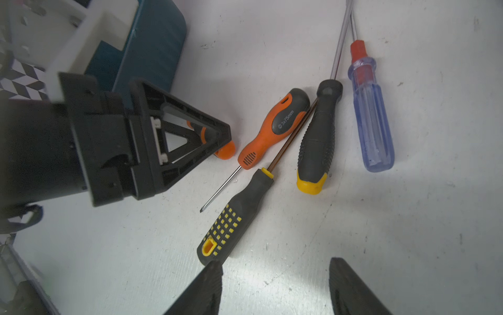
In the gripper's forward direction, the gap from the tips to the short orange screwdriver @ (287, 113) measures 0.09 m.
To bring the jaws onto the short orange screwdriver @ (287, 113) vertically in the wrist view, the gripper should travel 0.06 m up.
